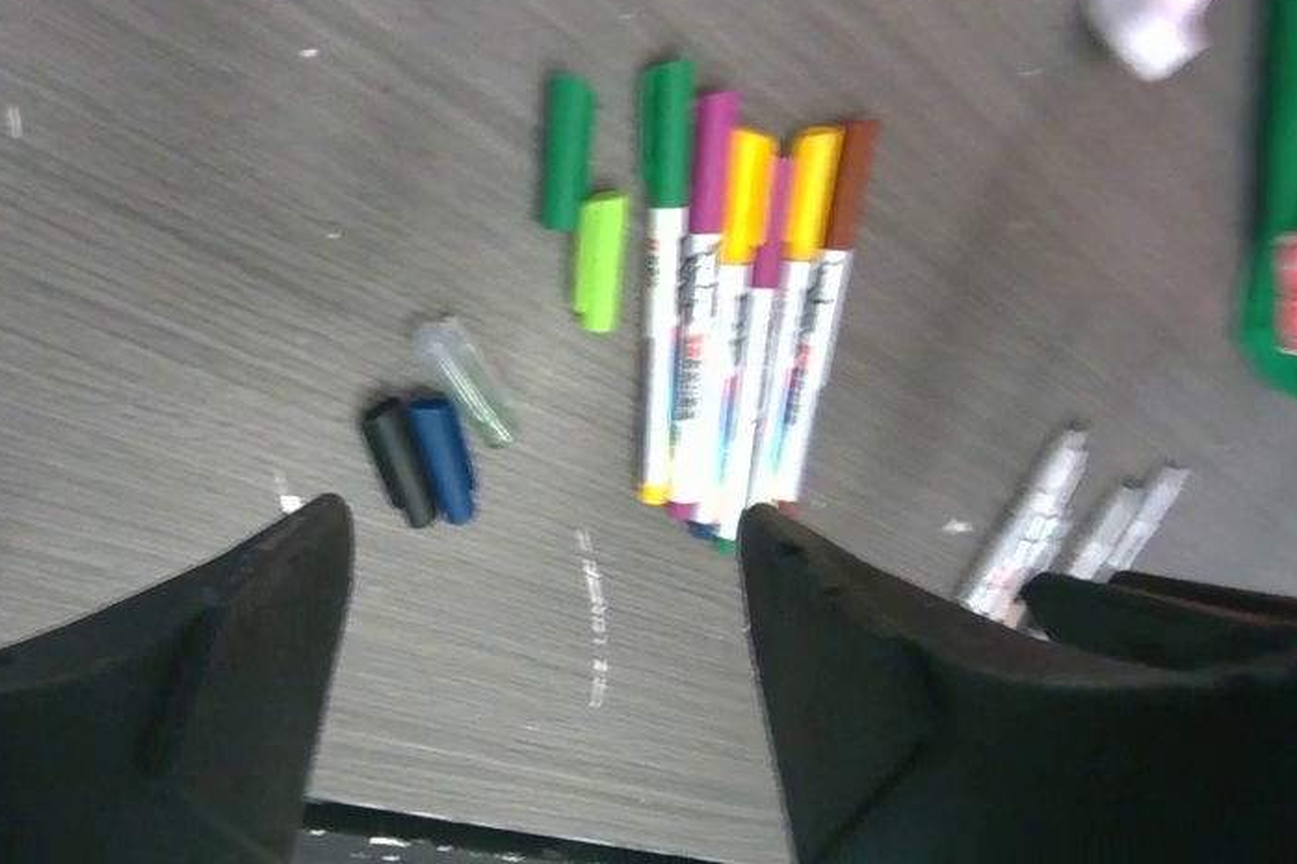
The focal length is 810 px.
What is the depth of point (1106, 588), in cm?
24.5
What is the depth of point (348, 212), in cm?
21.7
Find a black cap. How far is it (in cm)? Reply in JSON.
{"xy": [389, 435], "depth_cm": 23.2}
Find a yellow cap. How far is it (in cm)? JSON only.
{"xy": [820, 138], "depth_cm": 24.8}
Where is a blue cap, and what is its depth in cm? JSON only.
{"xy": [437, 428], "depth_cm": 23.6}
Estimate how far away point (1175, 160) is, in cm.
32.2
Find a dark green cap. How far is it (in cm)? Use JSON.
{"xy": [569, 101], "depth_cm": 21.8}
